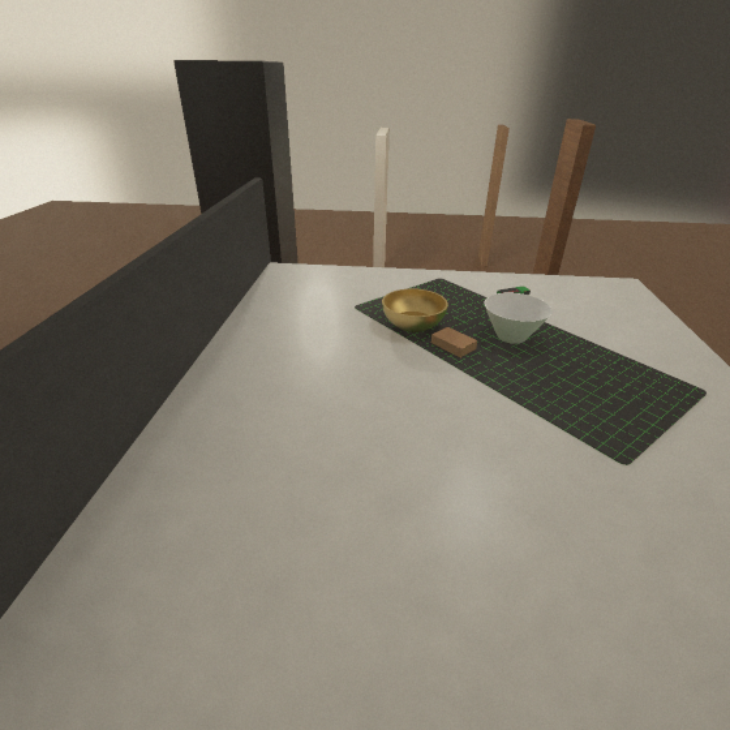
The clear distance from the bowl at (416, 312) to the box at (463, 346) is 19 mm.
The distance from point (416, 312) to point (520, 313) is 216 mm.
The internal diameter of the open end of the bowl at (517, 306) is 125 mm.
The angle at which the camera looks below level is 33 deg.
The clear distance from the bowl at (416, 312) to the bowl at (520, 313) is 73 mm.
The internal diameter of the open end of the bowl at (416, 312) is 127 mm.
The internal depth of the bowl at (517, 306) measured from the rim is 65 mm.
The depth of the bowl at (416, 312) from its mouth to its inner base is 43 mm.
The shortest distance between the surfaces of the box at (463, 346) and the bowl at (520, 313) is 51 mm.
